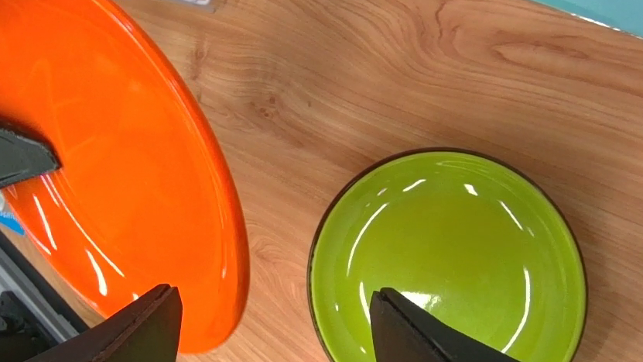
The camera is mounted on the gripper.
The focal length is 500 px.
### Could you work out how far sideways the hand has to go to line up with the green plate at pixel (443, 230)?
right 0.098 m

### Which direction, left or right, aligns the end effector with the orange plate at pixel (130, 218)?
left

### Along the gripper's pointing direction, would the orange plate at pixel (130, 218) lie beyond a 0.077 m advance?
no

